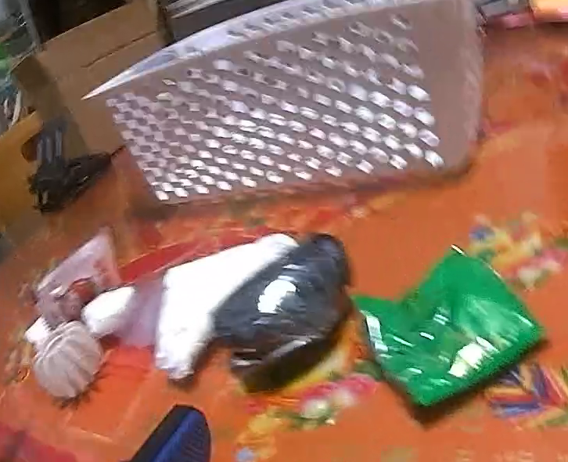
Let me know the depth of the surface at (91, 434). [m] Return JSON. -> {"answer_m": 0.236}
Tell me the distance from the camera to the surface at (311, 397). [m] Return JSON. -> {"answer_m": 0.205}
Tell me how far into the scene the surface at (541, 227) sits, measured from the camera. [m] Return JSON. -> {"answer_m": 0.239}
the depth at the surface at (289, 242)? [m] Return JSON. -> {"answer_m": 0.277}
